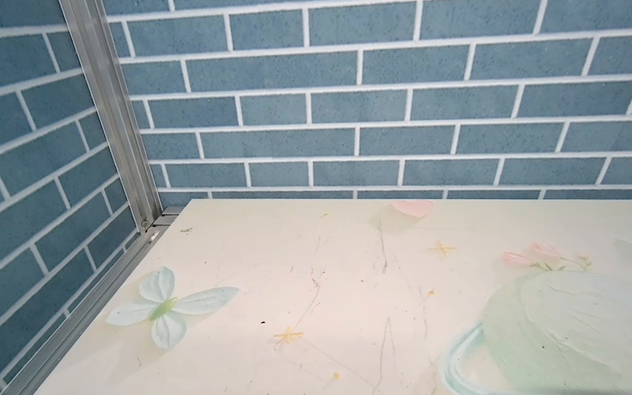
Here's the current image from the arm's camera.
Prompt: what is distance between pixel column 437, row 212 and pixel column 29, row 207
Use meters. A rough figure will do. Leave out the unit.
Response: 0.44

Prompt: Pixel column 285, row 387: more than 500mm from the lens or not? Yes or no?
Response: No.

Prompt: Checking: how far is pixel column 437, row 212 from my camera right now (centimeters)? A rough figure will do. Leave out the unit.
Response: 43

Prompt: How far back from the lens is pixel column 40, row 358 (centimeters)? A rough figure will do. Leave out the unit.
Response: 31

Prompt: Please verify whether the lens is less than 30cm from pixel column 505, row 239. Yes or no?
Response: No.

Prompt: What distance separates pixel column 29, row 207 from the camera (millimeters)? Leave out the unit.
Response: 337

